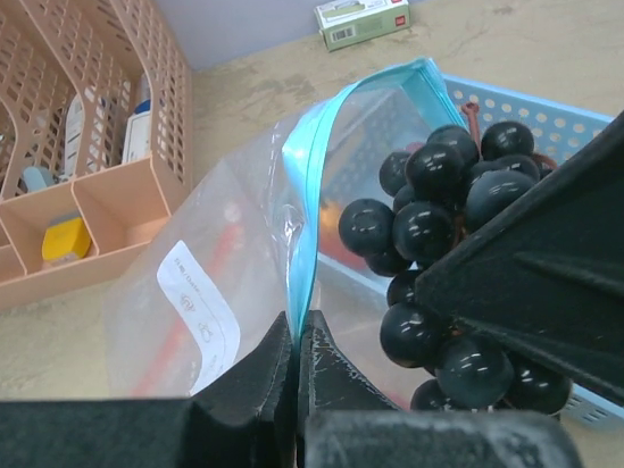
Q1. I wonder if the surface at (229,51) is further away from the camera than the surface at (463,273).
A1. Yep

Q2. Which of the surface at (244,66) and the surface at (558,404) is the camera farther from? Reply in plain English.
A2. The surface at (244,66), by depth.

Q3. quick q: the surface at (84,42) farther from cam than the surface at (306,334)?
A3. Yep

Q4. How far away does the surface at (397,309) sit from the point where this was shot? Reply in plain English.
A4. It's 5.1 inches away.

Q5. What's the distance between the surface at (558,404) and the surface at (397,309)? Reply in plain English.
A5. roughly 1.9 inches

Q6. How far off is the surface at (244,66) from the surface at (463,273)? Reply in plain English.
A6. It's about 22.5 inches.

